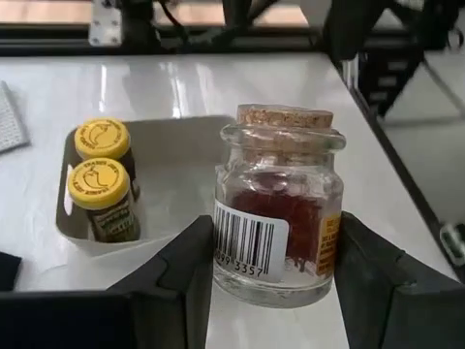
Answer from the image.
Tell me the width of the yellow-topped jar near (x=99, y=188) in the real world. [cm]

4.4 cm

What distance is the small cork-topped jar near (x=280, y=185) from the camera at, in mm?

83 mm

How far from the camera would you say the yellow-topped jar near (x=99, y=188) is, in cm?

26.1 cm

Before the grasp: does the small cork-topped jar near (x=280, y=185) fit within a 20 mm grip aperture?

No

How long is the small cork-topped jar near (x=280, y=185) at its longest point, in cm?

5.5 cm

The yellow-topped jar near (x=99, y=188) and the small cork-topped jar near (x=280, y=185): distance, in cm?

22.0 cm

